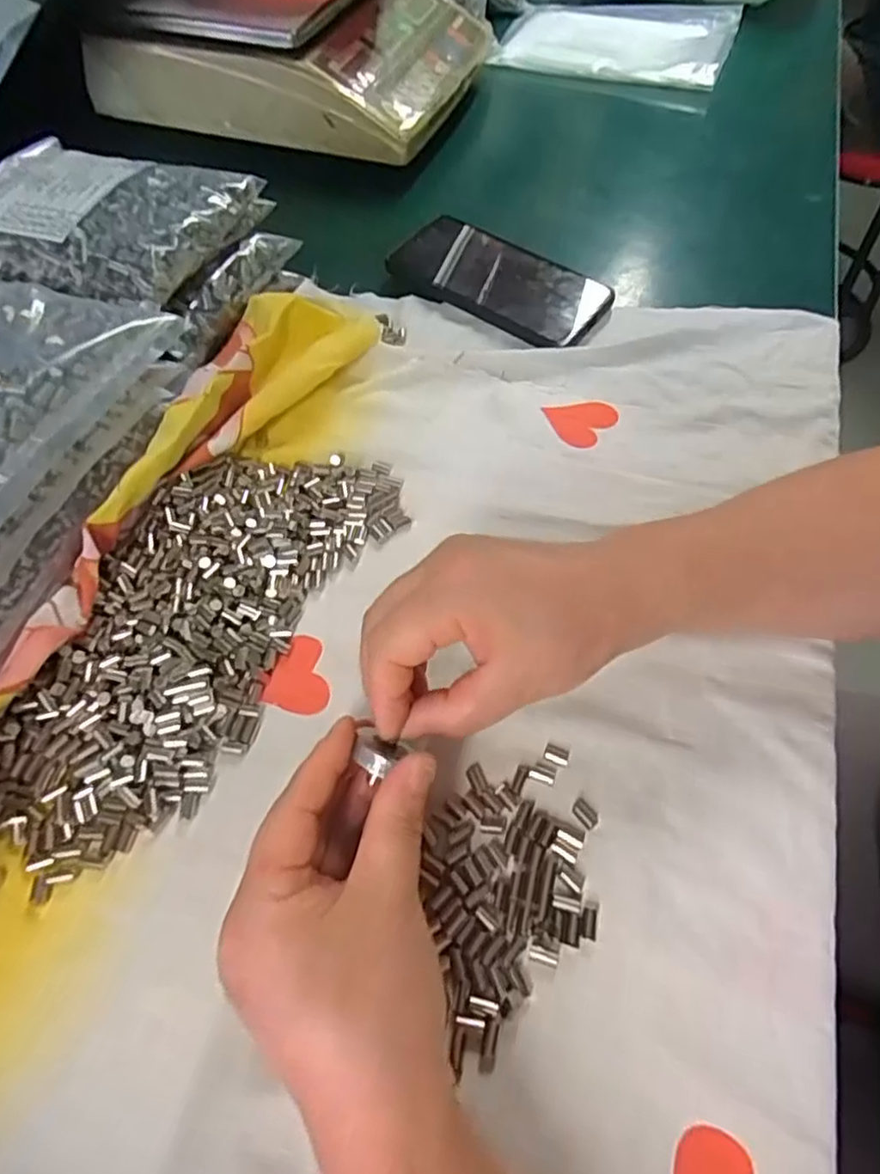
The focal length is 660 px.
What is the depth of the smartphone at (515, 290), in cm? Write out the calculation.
Opposite edges: (400, 245), (598, 323)
True size across the view ≈ 15.9 cm
Size in the image = √((598 − 400)² + (323 − 245)²) = 213 px
Depth = focal length × true size / size in the image = 660 × 15.9 / 213 = 49.3 cm
